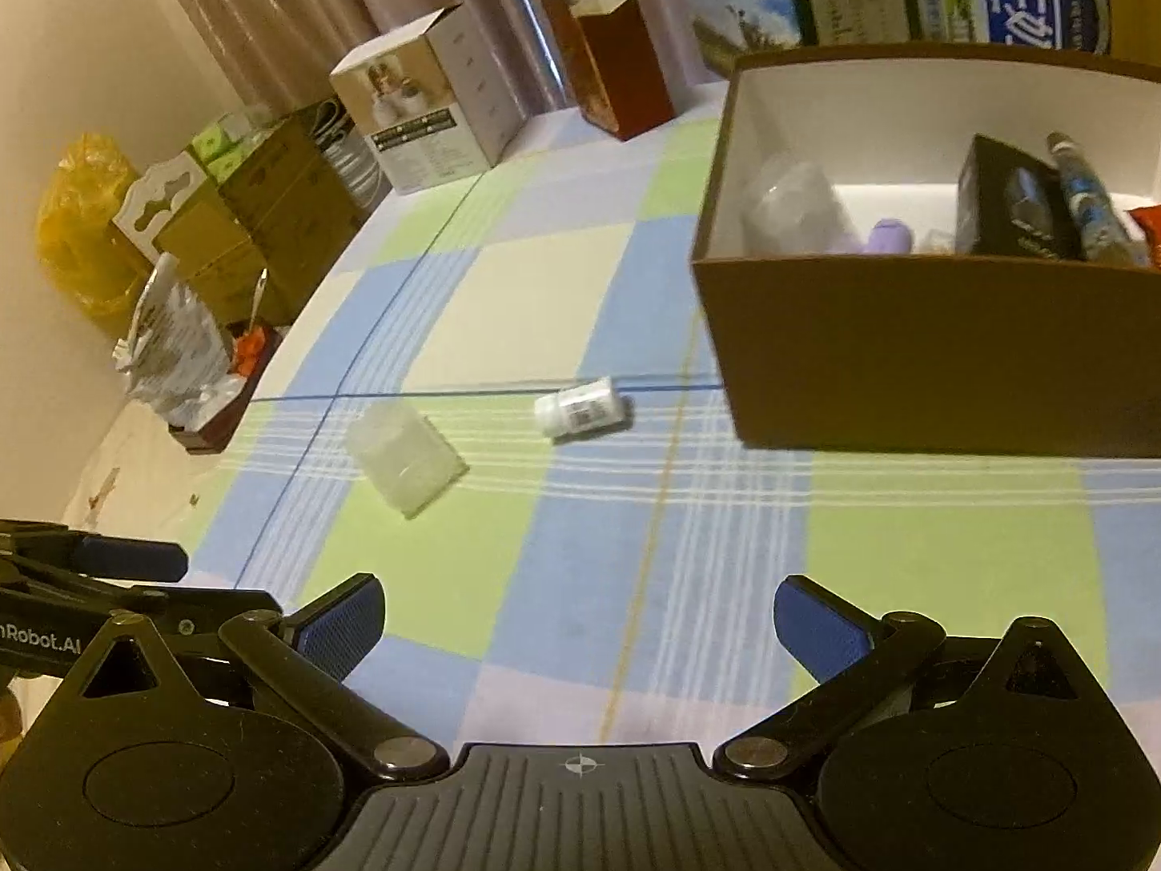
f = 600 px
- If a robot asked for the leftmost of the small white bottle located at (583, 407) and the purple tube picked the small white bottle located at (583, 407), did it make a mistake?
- no
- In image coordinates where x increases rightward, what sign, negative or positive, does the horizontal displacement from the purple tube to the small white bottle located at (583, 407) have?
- negative
